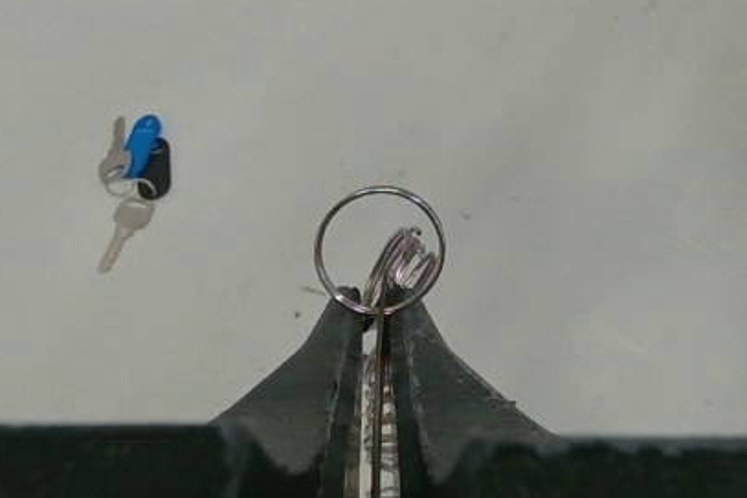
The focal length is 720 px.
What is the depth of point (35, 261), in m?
0.444
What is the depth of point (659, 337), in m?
0.371
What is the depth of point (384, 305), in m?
0.127
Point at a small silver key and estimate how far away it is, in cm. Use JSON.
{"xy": [133, 215], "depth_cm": 45.1}
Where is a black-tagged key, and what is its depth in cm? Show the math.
Location: (156, 175)
Endpoints: (145, 198), (170, 151)
Size in the image = √((170 - 145)² + (198 - 151)²) = 53 px
Physical size ≈ 3.5 cm
Distance = focal length · physical size / size in the image = 720 · 3.5 / 53 = 47.5 cm
